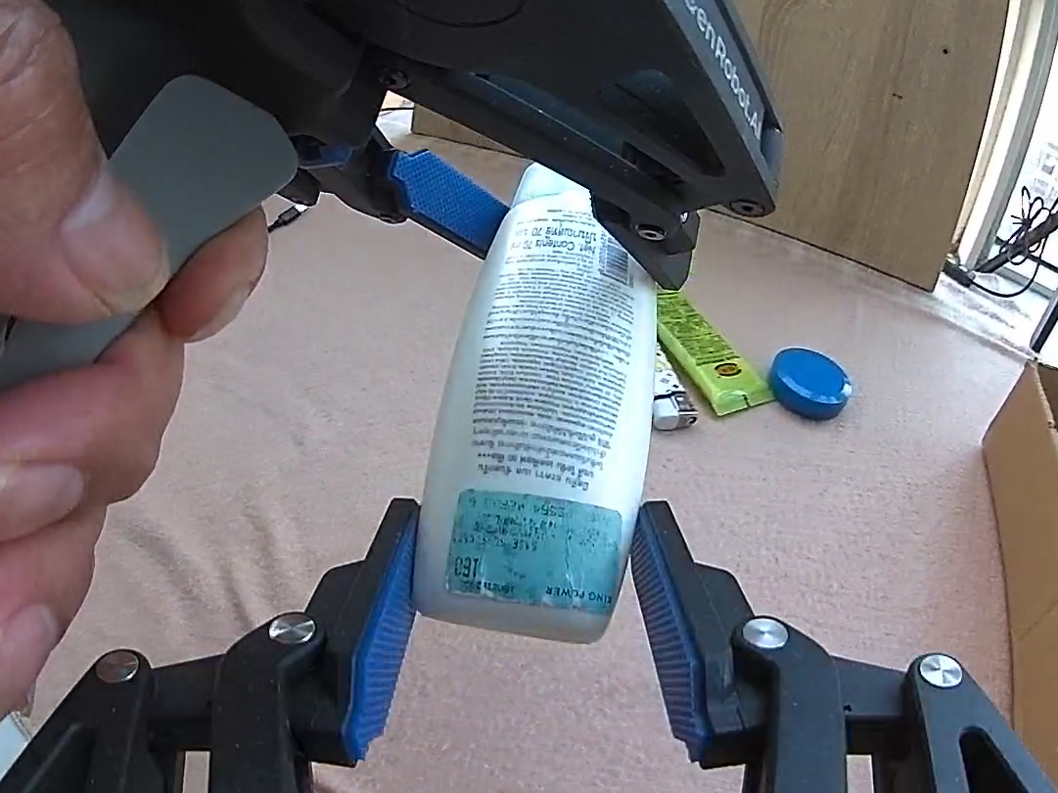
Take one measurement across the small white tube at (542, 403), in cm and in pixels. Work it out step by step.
True size ≈ 4.2 cm
Edge pixels: (446, 384), (648, 425)
Size in the image = sqrt((648 - 446)^2 + (425 - 384)^2) = 206 px
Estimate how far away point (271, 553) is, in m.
0.215
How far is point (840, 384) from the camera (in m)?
0.305
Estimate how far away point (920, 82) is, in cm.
37.8
